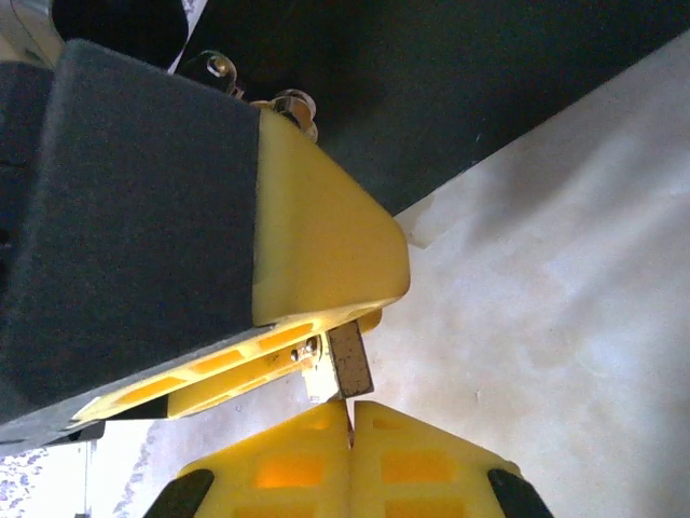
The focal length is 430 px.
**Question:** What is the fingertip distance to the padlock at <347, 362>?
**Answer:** 2.0cm, roughly.

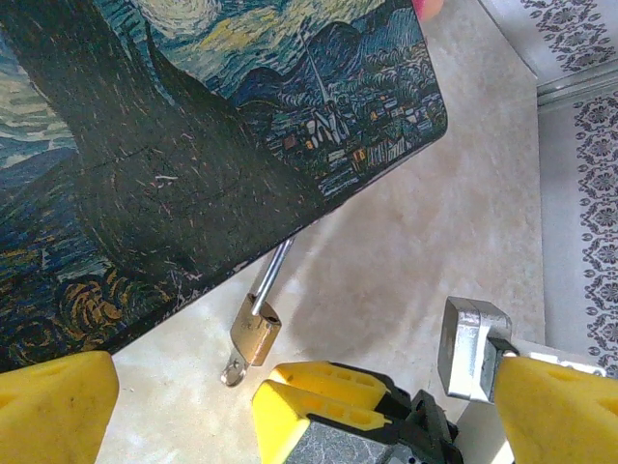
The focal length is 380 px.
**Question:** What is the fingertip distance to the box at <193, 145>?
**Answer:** 7.7cm, roughly.

